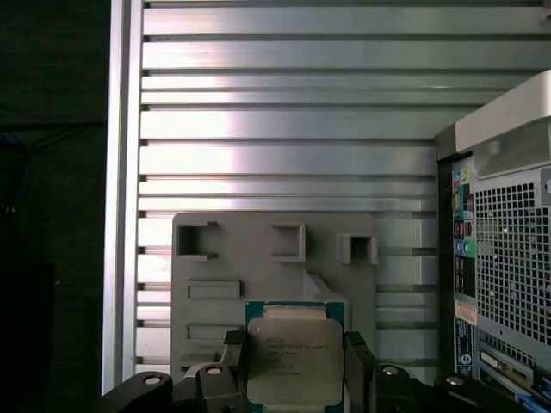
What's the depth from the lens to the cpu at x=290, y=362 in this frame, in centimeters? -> 15.0
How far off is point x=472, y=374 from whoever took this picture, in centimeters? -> 34.5
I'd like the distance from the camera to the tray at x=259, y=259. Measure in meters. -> 0.365
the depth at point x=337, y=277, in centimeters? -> 36.3
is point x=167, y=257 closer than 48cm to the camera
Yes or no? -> Yes.
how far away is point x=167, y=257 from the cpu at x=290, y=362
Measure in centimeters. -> 25.7
